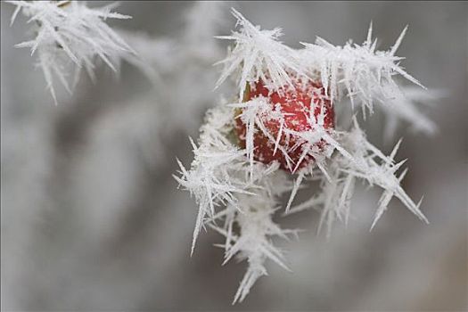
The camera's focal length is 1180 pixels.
- Judging from the image, how far is the frost-covered rose hip seen at (294, 120) from pixel (316, 53)? Answer in inches. Number only.
= 0.5
- How far away does the frost-covered rose hip seen at (294, 120) sit from the point where this was shot? Answer in inches. Number only.
= 6.8
- I need to know which is nearer the camera, pixel (316, 53) or pixel (159, 50).
= pixel (316, 53)
- Could you estimate how far pixel (48, 6) is from the camera? Answer in inches. Number only.
= 7.4
- Tell me how far into the scene pixel (192, 27) sits, measured from the camera. Answer in inches. Number only.
= 9.1
